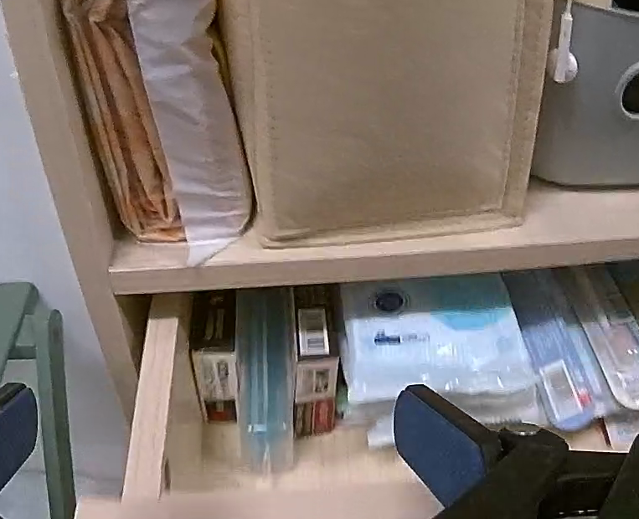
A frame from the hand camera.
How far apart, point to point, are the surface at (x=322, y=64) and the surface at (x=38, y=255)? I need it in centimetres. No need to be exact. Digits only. 17
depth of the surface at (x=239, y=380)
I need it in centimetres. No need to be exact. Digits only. 34
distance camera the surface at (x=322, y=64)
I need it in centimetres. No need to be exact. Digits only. 24
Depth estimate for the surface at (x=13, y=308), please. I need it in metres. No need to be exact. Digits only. 0.29
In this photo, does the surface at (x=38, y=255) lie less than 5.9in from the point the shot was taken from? No.
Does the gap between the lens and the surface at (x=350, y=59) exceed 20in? No.
